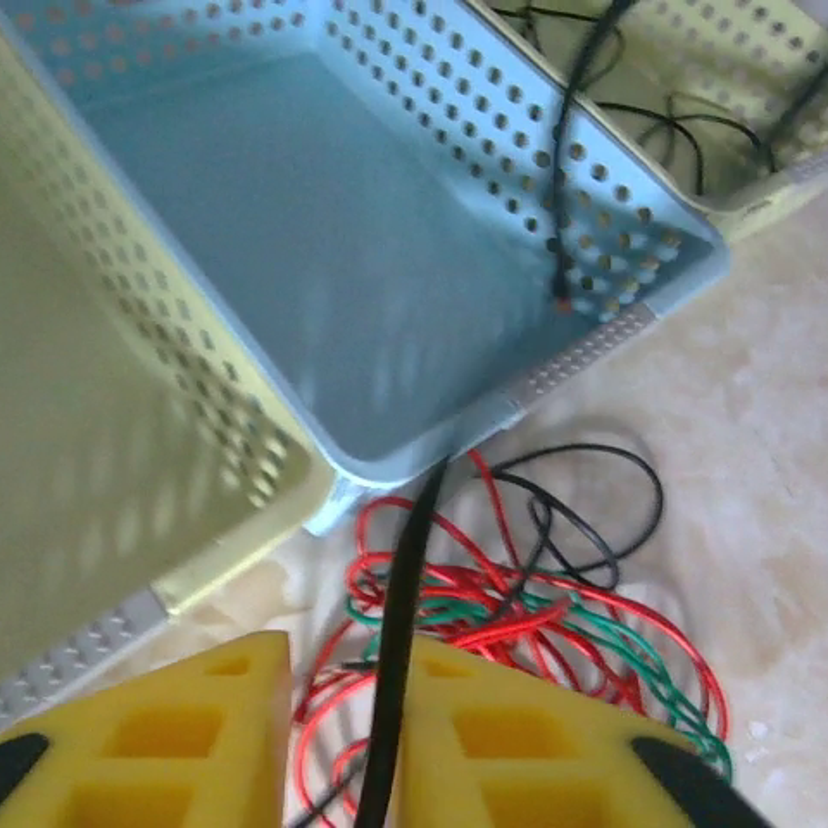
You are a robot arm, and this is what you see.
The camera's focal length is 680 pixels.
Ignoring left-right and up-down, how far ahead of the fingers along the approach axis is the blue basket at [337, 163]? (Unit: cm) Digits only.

33.7

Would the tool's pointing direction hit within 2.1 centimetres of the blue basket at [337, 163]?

no

